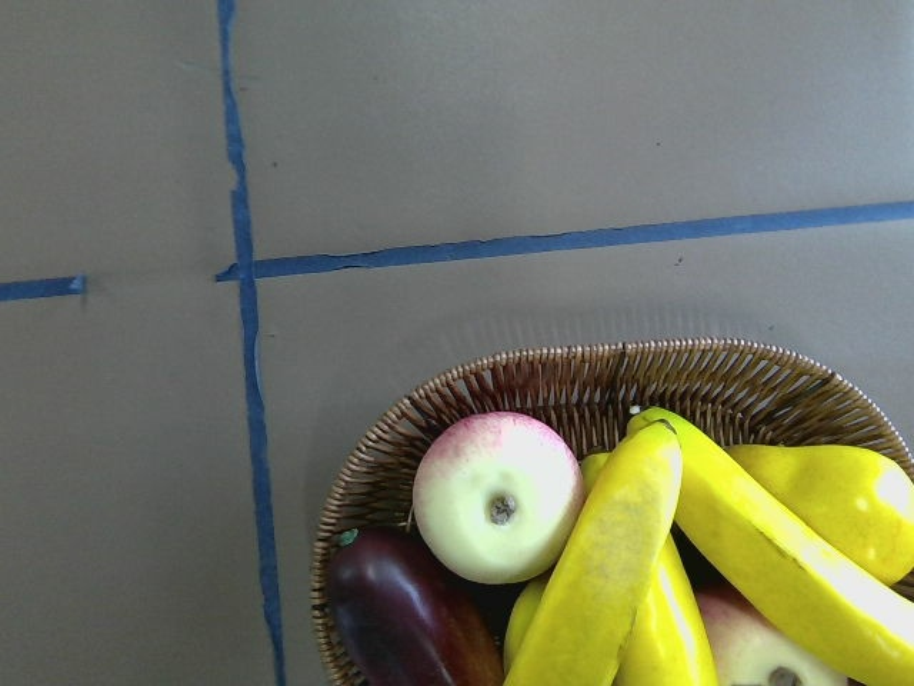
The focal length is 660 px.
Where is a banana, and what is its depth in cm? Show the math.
Pixel: (826, 603)
Opposite edges: (739, 589), (797, 517)
Span in pixels = √((797 - 739)² + (589 - 517)²) = 92 px
Real span ≈ 4.1 cm
Depth = focal length · real span / span in pixels = 660 · 4.1 / 92 = 29.4 cm
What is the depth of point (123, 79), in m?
0.370
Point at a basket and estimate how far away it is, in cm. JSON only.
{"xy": [747, 392], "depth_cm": 34.9}
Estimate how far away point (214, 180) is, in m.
0.369
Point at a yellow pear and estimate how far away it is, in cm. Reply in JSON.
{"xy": [849, 492], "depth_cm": 29.7}
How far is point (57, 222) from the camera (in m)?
0.368
